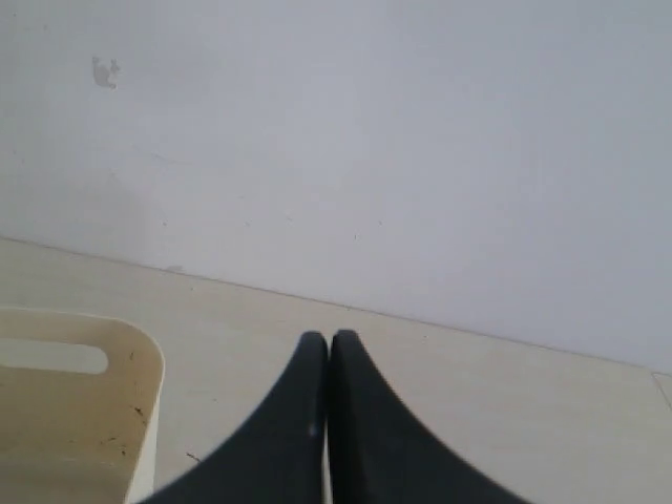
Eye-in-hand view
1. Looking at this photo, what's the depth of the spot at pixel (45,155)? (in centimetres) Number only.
59.5
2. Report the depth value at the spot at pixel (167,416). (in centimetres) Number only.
47.6
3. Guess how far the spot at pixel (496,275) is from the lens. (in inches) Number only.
23.3
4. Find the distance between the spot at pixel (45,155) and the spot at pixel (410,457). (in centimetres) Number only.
63.5
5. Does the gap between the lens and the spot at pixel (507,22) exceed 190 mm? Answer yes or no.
Yes
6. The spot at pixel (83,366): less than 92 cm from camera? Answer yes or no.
Yes
